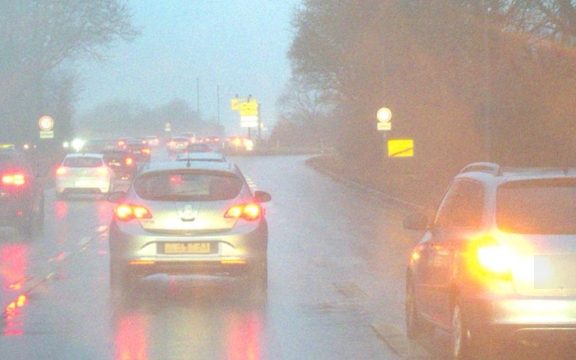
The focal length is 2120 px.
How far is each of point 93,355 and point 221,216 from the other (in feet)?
6.77

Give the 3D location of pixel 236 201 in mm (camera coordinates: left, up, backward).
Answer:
(531, -226, -21880)

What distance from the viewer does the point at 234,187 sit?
21.9m

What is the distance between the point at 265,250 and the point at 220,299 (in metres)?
0.85

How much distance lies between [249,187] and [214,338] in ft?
5.54

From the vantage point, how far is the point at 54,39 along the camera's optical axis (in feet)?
70.6

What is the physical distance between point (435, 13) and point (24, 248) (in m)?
4.84

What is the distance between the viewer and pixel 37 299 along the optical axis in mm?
21664

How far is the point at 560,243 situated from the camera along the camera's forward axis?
47.2 ft

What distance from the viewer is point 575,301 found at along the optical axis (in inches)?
565

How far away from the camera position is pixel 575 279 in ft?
47.0

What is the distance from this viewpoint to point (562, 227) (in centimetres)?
1441

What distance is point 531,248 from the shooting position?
1435 centimetres

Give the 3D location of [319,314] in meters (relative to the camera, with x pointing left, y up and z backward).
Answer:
(-0.33, -1.38, -21.83)

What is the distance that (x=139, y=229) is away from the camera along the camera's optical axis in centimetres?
2255

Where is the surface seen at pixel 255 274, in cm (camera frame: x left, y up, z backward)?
(35, -100, -2258)

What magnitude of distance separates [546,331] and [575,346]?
25cm

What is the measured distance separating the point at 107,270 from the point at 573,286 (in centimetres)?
819
